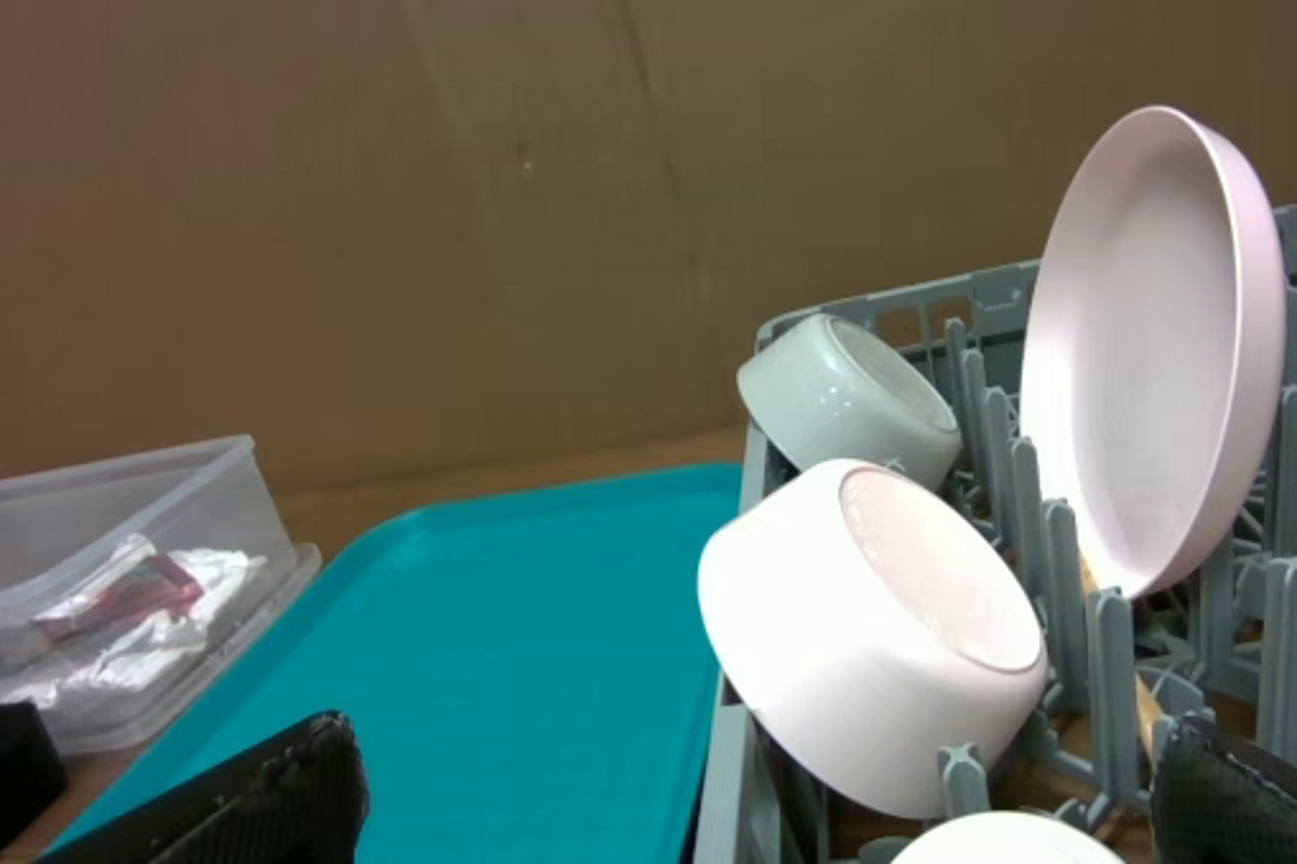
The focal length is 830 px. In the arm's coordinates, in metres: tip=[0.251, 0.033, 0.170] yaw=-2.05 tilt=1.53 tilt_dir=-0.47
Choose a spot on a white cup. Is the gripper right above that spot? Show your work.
White cup: pixel (872, 625)
Going straight down, the gripper lands: below the picture
Error right in the picture ≈ 0.014 m
Error up in the picture ≈ 0.109 m
Picture right, in the arm's axes = (cos(yaw), sin(yaw)) = (cos(-2.05), sin(-2.05)) = (-0.461, -0.887)
Picture up, in the arm's axes = (-sin(yaw), cos(yaw)) = (0.887, -0.461)
Move = error right × picture right + error up × picture up = 0.014 × (-0.461, -0.887) + 0.109 × (0.887, -0.461) = (0.090, -0.063) m
Target = tip + move = (0.251, 0.033) + (0.090, -0.063) = (0.341, -0.030) m
Length of the move = √(0.090² + (-0.063)²) = 0.110 m
Lined up (within 0.02 m)? 0.110 ≥ 0.02, so no
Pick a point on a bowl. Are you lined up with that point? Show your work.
Bowl: pixel (1155, 309)
Going straight down, the gripper lands: below the picture
Error right in the picture ≈ 0.146 m
Error up in the picture ≈ 0.247 m
Picture right, in the arm's axes = (cos(yaw), sin(yaw)) = (cos(-2.05), sin(-2.05)) = (-0.461, -0.887)
Picture up, in the arm's axes = (-sin(yaw), cos(yaw)) = (0.887, -0.461)
Move = error right × picture right + error up × picture up = 0.146 × (-0.461, -0.887) + 0.247 × (0.887, -0.461) = (0.152, -0.243) m
Target = tip + move = (0.251, 0.033) + (0.152, -0.243) = (0.403, -0.210) m
Length of the move = √(0.152² + (-0.243)²) = 0.287 m
Lined up (within 0.02 m)? 0.287 ≥ 0.02, so no
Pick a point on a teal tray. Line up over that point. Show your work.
Teal tray: pixel (493, 633)
Going straight down, the gripper lands: below the picture
Error right in the picture ≈ -0.197 m
Error up in the picture ≈ 0.299 m
Picture right, in the arm's axes = (cos(yaw), sin(yaw)) = (cos(-2.05), sin(-2.05)) = (-0.461, -0.887)
Picture up, in the arm's axes = (-sin(yaw), cos(yaw)) = (0.887, -0.461)
Move = error right × picture right + error up × picture up = -0.197 × (-0.461, -0.887) + 0.299 × (0.887, -0.461) = (0.356, 0.037) m
Target = tip + move = (0.251, 0.033) + (0.356, 0.037) = (0.607, 0.070) m
Length of the move = √(0.356² + 0.037²) = 0.358 m
Lined up before the move (within 0.02 m)? 0.358 ≥ 0.02, so no
